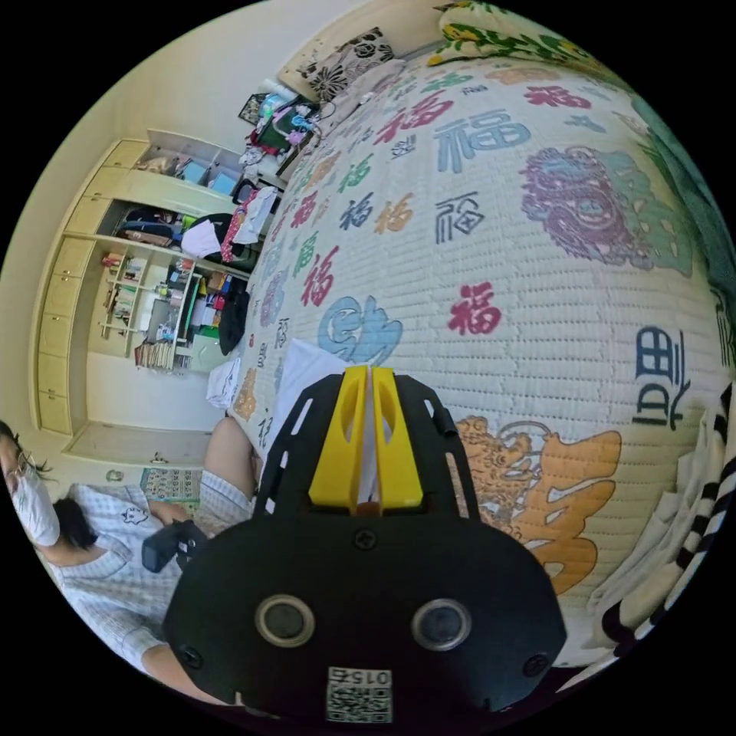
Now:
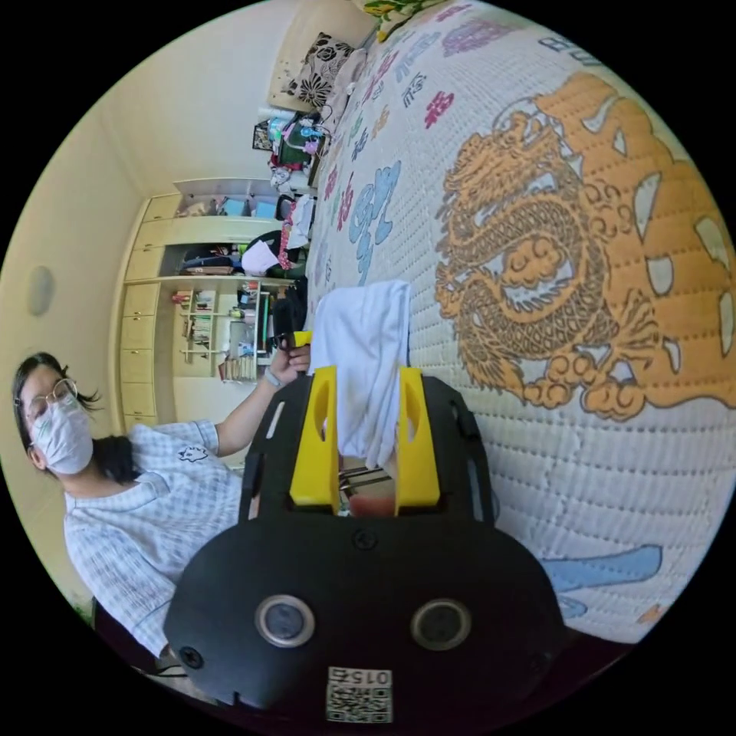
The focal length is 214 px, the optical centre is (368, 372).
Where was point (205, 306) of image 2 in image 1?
[132, 275]
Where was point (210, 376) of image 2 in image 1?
[124, 358]
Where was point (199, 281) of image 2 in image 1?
[134, 248]
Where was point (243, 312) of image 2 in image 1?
[170, 291]
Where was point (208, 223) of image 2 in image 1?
[162, 184]
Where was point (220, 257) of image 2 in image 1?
[162, 225]
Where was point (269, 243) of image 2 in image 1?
[216, 225]
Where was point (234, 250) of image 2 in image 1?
[178, 220]
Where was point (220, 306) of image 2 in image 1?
[148, 279]
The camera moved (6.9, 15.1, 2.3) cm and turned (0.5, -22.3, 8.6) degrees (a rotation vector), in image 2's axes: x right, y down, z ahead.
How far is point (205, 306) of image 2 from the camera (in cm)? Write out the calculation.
In image 1: (132, 275)
Lens distortion: too large to triangulate
Estimated depth ≈ 214.0 cm
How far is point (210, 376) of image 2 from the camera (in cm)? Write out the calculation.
In image 1: (124, 358)
Lens distortion: too large to triangulate
Estimated depth ≈ 223.2 cm
